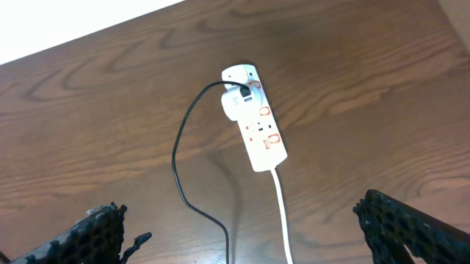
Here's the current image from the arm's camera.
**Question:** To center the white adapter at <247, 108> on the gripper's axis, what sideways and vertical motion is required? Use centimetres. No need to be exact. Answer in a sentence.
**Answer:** To center the white adapter at <247, 108> on the tool axis, the gripper moves 2 cm to the right and 6 cm down.

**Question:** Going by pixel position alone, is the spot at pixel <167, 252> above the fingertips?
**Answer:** No.

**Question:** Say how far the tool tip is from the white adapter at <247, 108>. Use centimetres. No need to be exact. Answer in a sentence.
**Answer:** The fingertips are 32 cm from the white adapter at <247, 108>.

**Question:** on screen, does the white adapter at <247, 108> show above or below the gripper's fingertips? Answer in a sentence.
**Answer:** The white adapter at <247, 108> appears above the gripper's fingertips in the photo.

